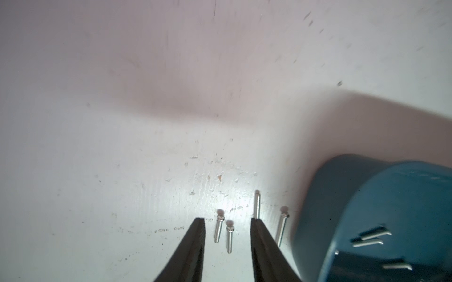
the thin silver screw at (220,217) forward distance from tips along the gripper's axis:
6cm
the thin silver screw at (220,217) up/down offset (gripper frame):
7cm down
